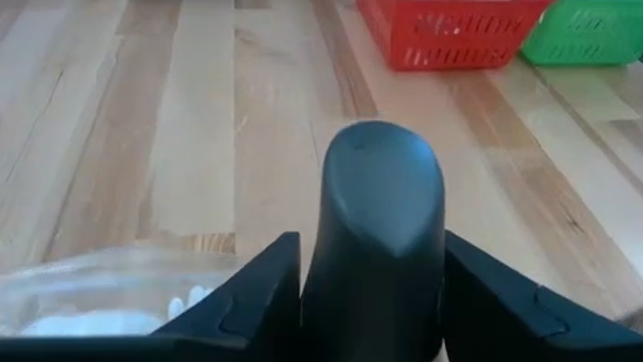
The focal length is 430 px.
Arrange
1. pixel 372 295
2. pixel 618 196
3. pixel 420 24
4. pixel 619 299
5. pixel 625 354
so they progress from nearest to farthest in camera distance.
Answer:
1. pixel 625 354
2. pixel 372 295
3. pixel 619 299
4. pixel 618 196
5. pixel 420 24

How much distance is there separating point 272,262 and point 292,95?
20.2 cm

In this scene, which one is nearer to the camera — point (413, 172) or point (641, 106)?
point (413, 172)

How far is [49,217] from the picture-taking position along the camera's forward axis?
0.195m

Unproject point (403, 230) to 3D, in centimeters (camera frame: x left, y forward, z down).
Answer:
(-1.2, 6.3, 0.7)

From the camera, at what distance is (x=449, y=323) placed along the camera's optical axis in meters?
0.087

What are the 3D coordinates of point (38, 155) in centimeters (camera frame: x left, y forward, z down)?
(14.6, 22.3, -1.3)

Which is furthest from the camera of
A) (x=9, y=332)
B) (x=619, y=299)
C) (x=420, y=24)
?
(x=420, y=24)

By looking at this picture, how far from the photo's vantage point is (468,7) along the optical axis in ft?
0.866

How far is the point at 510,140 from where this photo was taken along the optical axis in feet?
0.830

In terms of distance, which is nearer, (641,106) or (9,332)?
(9,332)

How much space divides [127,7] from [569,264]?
1.197ft

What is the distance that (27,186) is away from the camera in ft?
0.680

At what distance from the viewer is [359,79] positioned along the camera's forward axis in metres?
0.293

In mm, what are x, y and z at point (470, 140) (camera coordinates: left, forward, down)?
(-89, 251, -24)

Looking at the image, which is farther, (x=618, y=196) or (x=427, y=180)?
(x=618, y=196)

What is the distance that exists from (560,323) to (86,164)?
0.735ft

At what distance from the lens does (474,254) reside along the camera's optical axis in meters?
0.091

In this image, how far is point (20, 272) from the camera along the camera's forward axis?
17.4 cm

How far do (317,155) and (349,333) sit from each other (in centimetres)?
16.7

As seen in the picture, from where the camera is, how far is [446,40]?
28.3cm

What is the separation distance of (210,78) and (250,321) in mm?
247

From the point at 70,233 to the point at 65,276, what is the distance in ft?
0.077
